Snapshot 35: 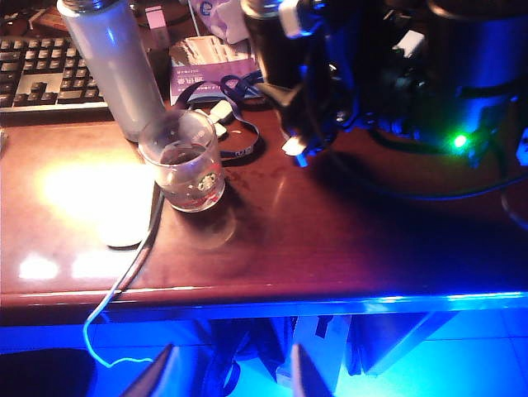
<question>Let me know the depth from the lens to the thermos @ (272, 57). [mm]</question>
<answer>307 mm</answer>
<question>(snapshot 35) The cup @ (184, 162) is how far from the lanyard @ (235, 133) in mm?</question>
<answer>131 mm</answer>
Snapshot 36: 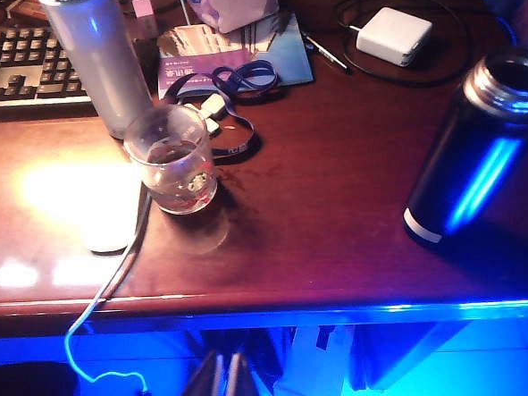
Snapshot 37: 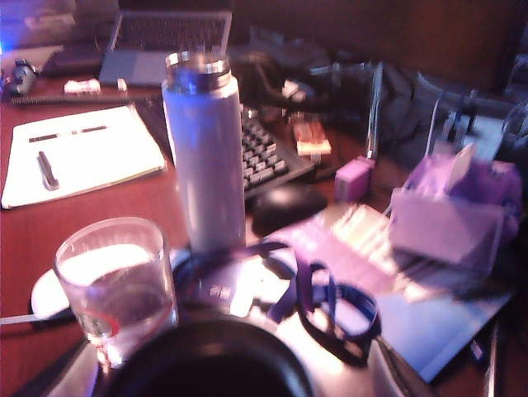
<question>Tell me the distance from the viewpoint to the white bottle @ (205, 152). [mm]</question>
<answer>338 mm</answer>
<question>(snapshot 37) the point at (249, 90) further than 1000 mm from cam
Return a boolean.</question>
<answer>false</answer>
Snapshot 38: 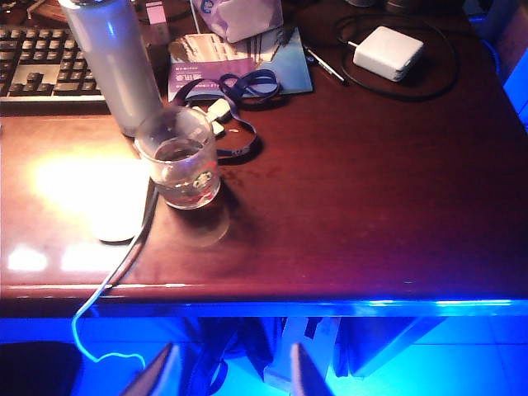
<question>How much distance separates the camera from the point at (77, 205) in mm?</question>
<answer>443 mm</answer>
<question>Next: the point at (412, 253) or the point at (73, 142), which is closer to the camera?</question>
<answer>the point at (412, 253)</answer>
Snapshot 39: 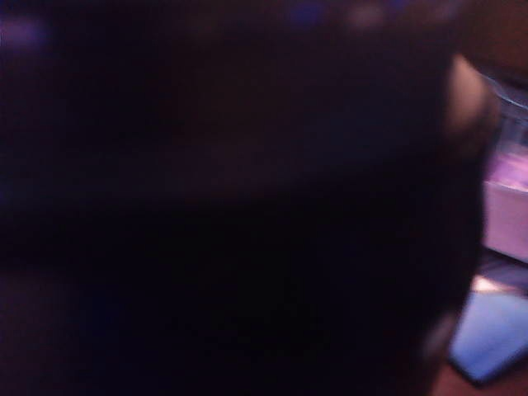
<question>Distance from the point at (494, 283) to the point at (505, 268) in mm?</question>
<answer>26 mm</answer>
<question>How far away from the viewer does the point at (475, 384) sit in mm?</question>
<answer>263 mm</answer>
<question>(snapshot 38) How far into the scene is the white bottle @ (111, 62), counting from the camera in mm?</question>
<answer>405 mm</answer>
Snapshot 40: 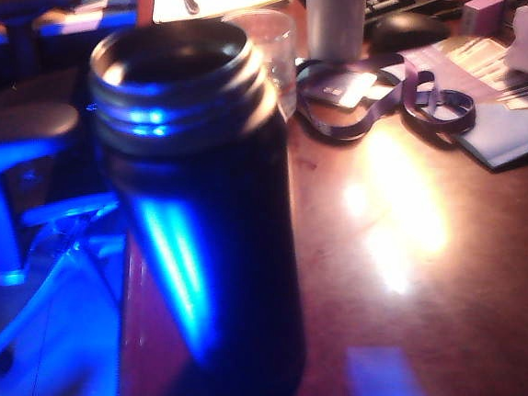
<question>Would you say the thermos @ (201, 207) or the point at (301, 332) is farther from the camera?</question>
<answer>the point at (301, 332)</answer>
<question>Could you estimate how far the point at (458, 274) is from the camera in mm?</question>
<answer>285 mm</answer>
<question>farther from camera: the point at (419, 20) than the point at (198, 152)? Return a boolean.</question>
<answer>true</answer>
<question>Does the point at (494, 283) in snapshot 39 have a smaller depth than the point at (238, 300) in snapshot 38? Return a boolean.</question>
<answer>true</answer>
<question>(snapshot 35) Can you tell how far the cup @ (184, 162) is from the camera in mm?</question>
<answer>396 mm</answer>
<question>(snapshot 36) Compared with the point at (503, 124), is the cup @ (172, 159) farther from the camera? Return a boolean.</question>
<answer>true</answer>
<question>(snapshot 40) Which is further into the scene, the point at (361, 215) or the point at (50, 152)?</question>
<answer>the point at (50, 152)</answer>
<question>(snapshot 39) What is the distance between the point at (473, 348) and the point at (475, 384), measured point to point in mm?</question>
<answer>26 mm</answer>
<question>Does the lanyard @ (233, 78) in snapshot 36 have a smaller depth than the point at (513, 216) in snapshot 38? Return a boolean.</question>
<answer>false</answer>
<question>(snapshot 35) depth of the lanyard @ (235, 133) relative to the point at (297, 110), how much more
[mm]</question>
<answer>210 mm</answer>
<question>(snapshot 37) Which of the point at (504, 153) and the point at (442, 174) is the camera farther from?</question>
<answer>the point at (504, 153)</answer>
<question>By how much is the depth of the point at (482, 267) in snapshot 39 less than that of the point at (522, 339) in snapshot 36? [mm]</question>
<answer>866 mm</answer>
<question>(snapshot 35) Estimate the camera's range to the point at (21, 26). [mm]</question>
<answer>620 mm</answer>
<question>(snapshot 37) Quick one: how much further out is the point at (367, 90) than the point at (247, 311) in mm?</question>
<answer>409 mm</answer>
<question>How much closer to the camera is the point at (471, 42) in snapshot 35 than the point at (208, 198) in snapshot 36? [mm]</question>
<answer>220 mm</answer>
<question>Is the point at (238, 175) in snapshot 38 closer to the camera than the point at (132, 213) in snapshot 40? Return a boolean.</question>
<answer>false</answer>
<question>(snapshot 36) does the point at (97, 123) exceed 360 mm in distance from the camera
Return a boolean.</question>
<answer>true</answer>
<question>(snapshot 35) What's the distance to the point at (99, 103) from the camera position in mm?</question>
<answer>524 mm</answer>
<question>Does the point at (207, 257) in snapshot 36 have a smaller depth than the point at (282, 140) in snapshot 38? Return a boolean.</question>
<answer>true</answer>
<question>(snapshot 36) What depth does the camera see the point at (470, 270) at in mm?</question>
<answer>395 mm</answer>
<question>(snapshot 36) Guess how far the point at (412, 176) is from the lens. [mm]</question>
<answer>461 mm</answer>
